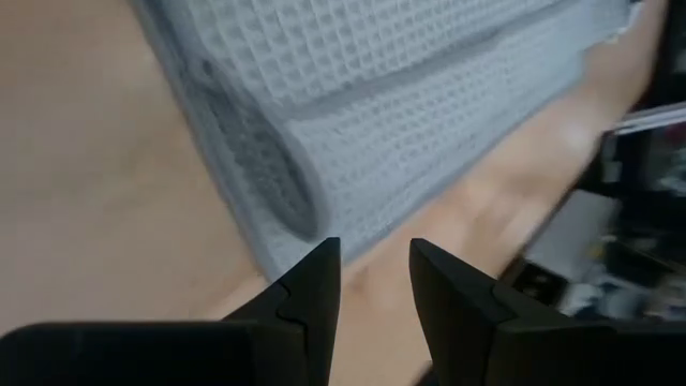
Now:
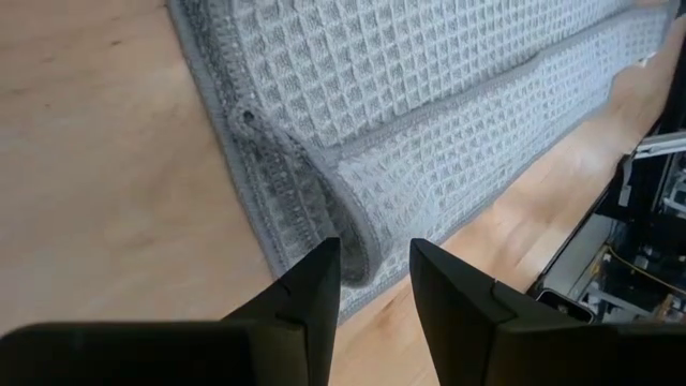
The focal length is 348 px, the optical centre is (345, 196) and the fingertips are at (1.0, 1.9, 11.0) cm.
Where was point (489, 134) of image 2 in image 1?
[452, 107]
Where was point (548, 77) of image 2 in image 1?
[510, 53]
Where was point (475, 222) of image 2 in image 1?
[446, 192]
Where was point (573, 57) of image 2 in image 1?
[536, 34]
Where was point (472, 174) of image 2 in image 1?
[437, 144]
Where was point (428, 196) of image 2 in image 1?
[390, 166]
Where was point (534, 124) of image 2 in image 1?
[499, 99]
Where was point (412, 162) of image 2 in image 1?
[371, 129]
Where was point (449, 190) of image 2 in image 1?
[414, 158]
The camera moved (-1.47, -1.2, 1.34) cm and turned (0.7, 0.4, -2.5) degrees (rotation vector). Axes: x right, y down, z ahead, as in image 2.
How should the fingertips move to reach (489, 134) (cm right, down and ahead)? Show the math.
Match in image 1: (452, 107)
Lens distortion: small
Without the rotation = (452, 107) rotated by (-0.7, -0.4, 2.5) degrees = (453, 116)
Disparity in x = 453 - 489 = -36 px
Pixels from centre = 453 - 345 = 108 px
Depth = (focal length * move right - pixels from centre * move ahead) / disparity = (348 * (-1.47) - 108 * 1.34) / (-36) = (-511.56 - 144.72) / (-36) = -656.28 / (-36) = 18.2 cm
Right of the camera = (x - centre x) * depth / focal length = (489 - 345) * 18.2 / 348 = 7.5 cm
Down from the camera = (y - centre y) * depth / focal length = (134 - 196) * 18.2 / 348 = -3.2 cm
Offset = (right, down, depth) - fingertips = (7.5, -3.2, 18.2) - (1.0, 1.9, 11.0) = (6.5, -5.1, 7.2) cm
Is that point where the fingertips would close? no
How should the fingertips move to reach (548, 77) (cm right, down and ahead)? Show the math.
Match in image 1: (510, 53)
Lens distortion: small
Without the rotation = (510, 53) rotated by (-0.7, -0.4, 2.5) degrees = (512, 66)
Disparity in x = 512 - 548 = -36 px
Pixels from centre = 512 - 345 = 167 px
Depth = (focal length * move right - pixels from centre * move ahead) / disparity = (348 * (-1.47) - 167 * 1.34) / (-36) = (-511.56 - 223.78) / (-36) = -735.34 / (-36) = 20.4 cm
Right of the camera: about 12.0 cm
Down from the camera: about -7.1 cm
Offset = (right, down, depth) - fingertips = (12.0, -7.1, 20.4) - (1.0, 1.9, 11.0) = (11.0, -9.0, 9.4) cm
Is that point where the fingertips would close? no
